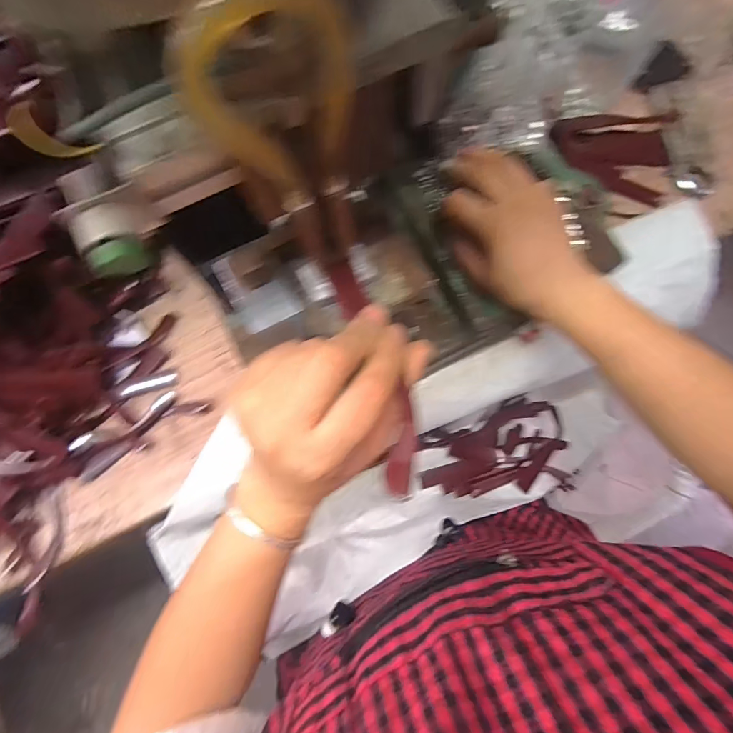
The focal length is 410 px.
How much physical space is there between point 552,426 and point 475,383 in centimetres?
19.4

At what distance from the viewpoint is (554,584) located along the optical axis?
9.62 inches

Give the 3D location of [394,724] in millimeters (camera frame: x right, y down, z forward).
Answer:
(13, 174, 197)

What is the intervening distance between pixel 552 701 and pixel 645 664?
0.046 m

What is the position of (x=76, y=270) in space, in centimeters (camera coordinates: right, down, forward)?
(-27.2, -9.0, 38.0)

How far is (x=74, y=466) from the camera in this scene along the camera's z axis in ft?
1.323

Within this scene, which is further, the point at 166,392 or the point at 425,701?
the point at 166,392

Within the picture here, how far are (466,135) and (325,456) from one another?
1.103 ft

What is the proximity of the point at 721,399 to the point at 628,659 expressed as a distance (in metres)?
0.183

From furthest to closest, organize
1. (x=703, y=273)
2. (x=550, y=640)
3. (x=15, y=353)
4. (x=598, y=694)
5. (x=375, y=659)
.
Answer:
(x=703, y=273) > (x=15, y=353) > (x=375, y=659) > (x=550, y=640) > (x=598, y=694)

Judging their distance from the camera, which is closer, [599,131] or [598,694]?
[598,694]

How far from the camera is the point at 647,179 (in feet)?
1.483

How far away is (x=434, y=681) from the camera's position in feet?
0.675

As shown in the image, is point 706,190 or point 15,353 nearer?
point 15,353

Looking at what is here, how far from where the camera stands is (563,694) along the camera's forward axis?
7.52 inches

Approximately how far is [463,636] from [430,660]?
22mm

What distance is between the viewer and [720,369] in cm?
27.9

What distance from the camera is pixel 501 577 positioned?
0.254 metres

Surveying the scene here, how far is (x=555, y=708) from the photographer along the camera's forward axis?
0.619 ft

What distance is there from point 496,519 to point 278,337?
14.03 inches

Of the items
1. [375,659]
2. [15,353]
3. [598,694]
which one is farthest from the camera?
[15,353]

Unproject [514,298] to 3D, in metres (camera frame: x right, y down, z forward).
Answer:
(0.121, -0.055, 0.332)

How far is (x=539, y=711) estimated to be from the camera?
0.190m
